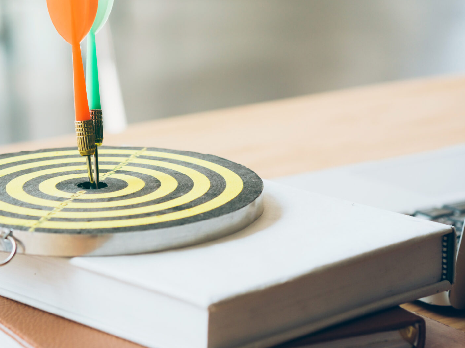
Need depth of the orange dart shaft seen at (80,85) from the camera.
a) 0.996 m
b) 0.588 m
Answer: b)
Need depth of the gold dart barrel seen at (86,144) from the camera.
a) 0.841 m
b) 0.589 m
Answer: b)
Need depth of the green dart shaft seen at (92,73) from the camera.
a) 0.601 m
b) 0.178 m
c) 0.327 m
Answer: a)
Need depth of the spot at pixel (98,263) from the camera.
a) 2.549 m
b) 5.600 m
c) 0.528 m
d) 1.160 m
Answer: c)
